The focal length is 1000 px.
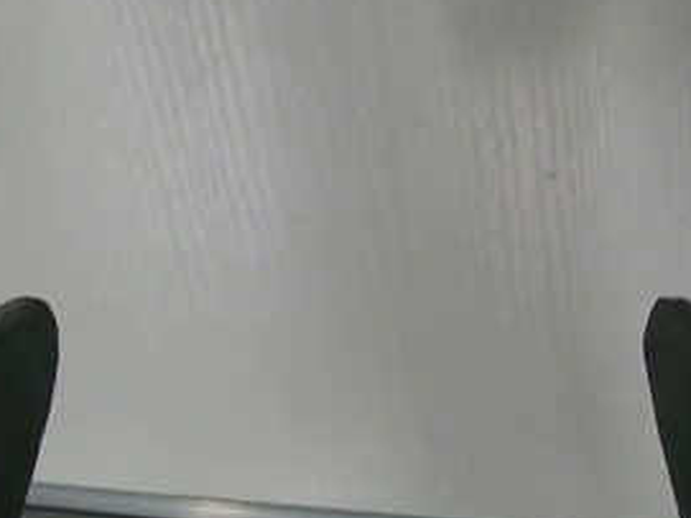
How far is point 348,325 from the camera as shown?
0.307m

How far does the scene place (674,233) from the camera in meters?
0.259

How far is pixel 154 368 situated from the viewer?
34.1 cm

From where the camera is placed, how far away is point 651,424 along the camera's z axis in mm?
284

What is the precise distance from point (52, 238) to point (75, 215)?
0.014 metres

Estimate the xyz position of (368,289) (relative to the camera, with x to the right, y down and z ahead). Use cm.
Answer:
(0.7, 0.9, 29.9)

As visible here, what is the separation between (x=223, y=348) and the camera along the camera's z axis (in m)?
0.327

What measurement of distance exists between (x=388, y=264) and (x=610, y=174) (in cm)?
7.0

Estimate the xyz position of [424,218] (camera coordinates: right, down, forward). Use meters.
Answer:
(0.022, -0.012, 0.282)

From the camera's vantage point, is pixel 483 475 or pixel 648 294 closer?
pixel 648 294

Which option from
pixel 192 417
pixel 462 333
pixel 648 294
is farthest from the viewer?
pixel 192 417

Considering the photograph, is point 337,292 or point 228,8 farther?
point 337,292

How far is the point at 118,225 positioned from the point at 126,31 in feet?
0.210

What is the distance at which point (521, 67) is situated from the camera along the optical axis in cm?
25.5

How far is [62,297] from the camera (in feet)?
1.124

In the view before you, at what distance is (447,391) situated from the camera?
0.304 meters

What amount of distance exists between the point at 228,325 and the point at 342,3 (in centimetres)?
11.2

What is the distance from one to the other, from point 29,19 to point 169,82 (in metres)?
0.050

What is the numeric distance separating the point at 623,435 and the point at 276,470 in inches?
4.58

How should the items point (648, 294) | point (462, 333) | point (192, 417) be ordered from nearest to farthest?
point (648, 294)
point (462, 333)
point (192, 417)

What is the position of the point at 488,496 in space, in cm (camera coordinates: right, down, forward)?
(4.4, 7.3, 31.4)

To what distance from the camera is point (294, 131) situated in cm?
28.6

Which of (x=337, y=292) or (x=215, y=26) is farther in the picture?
(x=337, y=292)
